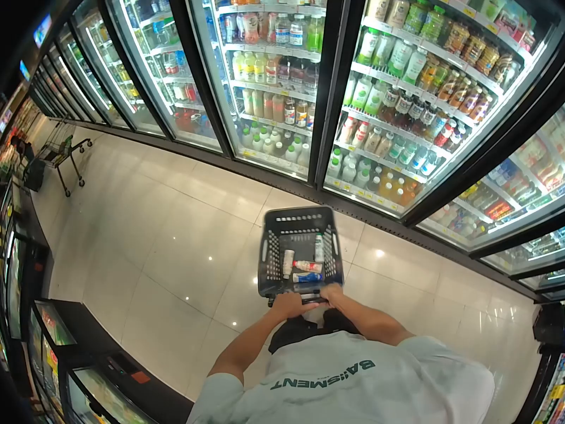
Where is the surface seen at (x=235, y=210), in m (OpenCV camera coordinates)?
(-0.411, -0.017, 1.867)

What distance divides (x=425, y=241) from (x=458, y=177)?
96.1 centimetres

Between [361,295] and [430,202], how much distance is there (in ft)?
3.137

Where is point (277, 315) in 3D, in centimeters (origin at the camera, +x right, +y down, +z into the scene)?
(-1.9, 30.7, 59.6)

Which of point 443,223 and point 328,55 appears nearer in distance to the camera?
point 328,55

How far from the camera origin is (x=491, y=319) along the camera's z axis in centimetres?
138.2

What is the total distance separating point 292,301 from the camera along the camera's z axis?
0.653 metres

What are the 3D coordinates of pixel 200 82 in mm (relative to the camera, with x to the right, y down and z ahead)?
(-448, -688, 942)

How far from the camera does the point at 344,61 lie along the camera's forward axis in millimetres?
555

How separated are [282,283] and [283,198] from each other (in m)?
0.769

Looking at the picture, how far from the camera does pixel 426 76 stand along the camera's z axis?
2.117ft

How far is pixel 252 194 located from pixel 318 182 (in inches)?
29.97

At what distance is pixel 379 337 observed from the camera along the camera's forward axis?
0.410 m

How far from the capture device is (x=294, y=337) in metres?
0.667

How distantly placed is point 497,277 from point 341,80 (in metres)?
2.308

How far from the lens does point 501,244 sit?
3.505 feet

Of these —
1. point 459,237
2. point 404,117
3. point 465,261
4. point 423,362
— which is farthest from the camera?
point 465,261

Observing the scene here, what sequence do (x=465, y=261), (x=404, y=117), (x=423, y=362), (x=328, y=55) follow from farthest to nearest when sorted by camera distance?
(x=465, y=261) → (x=404, y=117) → (x=328, y=55) → (x=423, y=362)

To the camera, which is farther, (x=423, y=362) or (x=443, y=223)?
(x=443, y=223)

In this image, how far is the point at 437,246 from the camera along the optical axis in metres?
1.548

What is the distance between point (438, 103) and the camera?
0.684 m

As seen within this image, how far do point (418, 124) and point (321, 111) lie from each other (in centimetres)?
56.2

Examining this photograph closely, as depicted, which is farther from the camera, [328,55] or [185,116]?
[185,116]
